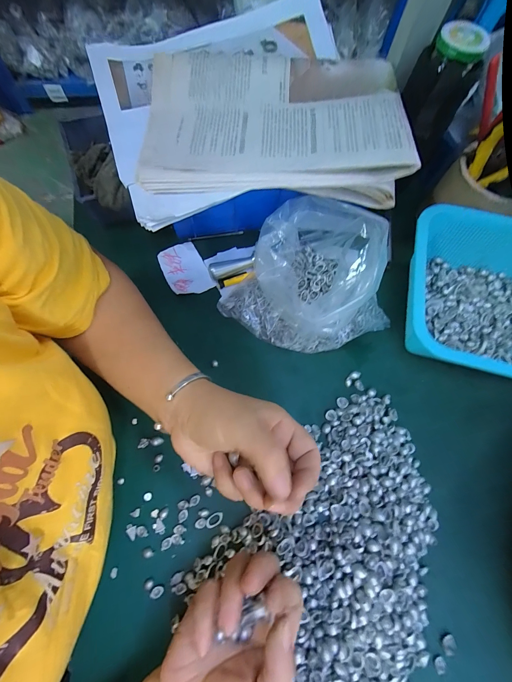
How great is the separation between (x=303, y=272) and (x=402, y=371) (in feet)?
0.548

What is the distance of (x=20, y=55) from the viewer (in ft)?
5.771

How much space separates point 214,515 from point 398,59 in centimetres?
54.1

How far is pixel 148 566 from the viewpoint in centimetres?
26.3

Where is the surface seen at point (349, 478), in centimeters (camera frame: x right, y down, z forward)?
(9.4, 13.9, 28.7)

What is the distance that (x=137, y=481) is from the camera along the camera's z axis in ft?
0.941

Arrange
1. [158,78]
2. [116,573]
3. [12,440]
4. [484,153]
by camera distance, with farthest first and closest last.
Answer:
[158,78] → [484,153] → [116,573] → [12,440]

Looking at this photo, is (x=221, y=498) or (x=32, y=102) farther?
(x=32, y=102)

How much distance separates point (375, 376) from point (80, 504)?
1.007ft

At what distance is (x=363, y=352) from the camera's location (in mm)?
345

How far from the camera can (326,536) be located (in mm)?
276

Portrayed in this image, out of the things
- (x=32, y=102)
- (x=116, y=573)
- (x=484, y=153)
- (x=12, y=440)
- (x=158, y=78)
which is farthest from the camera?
(x=32, y=102)

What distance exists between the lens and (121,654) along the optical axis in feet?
0.791

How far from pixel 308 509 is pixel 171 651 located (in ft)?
0.481

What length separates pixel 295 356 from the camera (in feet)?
1.114

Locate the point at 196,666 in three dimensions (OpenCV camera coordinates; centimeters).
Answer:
(-4.0, 22.1, 19.3)

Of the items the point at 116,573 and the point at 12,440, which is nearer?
the point at 12,440

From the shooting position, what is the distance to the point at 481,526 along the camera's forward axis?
0.979 ft

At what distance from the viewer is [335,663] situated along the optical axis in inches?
9.20

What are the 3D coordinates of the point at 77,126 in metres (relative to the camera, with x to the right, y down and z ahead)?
(-0.254, -0.306, 0.407)

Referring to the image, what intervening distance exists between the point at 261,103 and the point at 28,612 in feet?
1.551

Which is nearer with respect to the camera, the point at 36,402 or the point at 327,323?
the point at 36,402

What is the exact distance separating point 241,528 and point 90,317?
23.8 cm
